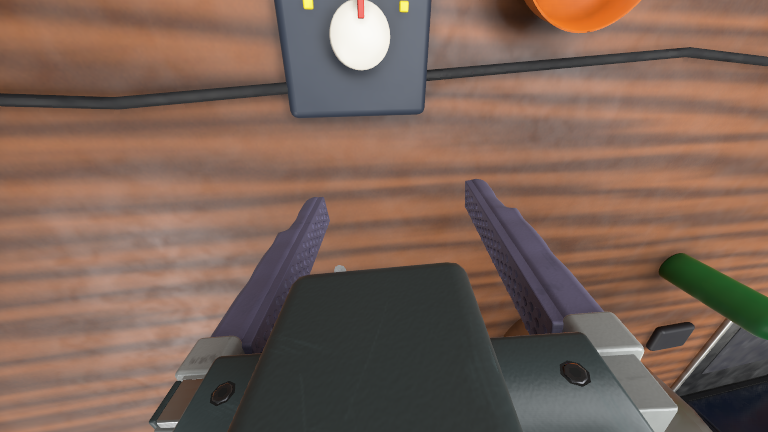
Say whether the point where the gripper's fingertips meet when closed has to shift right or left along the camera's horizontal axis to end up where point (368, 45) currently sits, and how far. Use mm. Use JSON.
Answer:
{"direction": "left", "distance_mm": 21}

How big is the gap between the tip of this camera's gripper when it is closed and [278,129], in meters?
0.237

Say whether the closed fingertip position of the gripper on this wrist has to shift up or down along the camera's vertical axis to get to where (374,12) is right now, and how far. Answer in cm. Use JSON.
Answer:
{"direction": "up", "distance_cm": 18.4}

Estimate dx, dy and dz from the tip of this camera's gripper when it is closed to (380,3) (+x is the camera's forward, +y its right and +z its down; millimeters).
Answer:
(120, -10, -205)

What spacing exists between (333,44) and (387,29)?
55 millimetres

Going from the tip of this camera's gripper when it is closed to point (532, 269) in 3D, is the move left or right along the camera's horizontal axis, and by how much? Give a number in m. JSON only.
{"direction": "right", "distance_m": 0.041}

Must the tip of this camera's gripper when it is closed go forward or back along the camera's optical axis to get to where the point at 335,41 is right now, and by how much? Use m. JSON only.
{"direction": "forward", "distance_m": 0.108}

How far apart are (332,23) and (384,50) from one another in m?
0.055

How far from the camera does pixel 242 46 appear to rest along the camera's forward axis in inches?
11.69

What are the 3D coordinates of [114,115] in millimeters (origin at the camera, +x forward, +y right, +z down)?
(303, -286, -107)

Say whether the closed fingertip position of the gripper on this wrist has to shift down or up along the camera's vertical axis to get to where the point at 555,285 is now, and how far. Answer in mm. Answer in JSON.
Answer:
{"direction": "down", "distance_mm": 29}

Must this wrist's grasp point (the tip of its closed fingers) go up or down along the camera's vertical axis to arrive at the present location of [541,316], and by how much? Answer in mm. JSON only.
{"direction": "down", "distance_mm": 37}

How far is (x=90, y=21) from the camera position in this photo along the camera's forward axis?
266 millimetres

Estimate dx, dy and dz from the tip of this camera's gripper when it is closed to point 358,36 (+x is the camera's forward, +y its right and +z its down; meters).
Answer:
(0.107, -0.031, -0.164)

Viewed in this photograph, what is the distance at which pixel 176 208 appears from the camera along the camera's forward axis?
361 millimetres

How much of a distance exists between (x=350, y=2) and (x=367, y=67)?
5.6cm

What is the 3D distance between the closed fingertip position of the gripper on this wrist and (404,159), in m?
0.233

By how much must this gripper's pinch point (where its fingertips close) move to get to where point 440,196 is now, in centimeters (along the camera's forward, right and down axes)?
(26.0, 7.8, -2.1)

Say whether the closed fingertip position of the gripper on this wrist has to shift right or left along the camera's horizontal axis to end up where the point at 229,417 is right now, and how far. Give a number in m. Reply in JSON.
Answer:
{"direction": "left", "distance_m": 0.035}

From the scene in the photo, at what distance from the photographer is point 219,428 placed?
5.1 centimetres
